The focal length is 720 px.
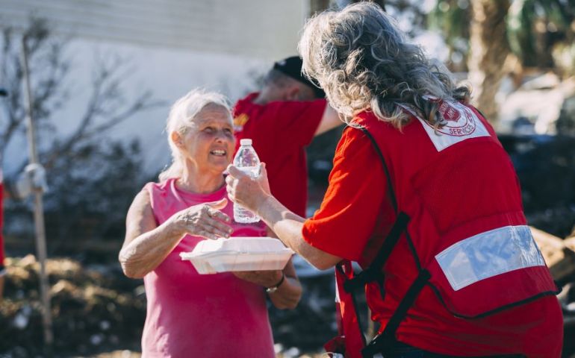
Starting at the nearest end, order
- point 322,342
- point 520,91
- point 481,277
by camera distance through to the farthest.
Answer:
point 481,277 < point 322,342 < point 520,91

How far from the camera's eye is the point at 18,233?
9172 mm

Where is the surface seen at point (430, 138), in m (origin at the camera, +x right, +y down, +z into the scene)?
(0.46, -0.13, 2.32)

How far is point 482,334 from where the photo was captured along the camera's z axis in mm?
2281

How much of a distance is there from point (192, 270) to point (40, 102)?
7.11 meters

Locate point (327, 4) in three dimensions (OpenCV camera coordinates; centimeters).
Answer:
(58, -256, 1059)

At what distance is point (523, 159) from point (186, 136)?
10.5 meters

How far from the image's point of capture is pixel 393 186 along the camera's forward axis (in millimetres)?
2307

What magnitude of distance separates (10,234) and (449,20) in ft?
43.0

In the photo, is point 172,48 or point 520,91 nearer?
point 172,48

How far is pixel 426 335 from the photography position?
232cm

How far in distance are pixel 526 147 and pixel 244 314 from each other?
10937 mm

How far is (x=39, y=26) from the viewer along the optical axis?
9.38m

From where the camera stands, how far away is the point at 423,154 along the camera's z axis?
2.30 m

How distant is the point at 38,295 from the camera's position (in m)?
7.17

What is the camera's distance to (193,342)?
3.01m

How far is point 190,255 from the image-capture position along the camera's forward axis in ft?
9.12

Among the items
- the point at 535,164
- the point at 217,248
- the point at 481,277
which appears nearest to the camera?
the point at 481,277

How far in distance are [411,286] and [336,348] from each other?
485mm

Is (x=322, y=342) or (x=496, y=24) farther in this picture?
(x=496, y=24)

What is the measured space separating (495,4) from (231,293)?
1338cm

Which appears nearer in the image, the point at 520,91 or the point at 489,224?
the point at 489,224

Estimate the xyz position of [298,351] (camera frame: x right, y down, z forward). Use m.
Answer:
(0.10, 1.52, 6.35)
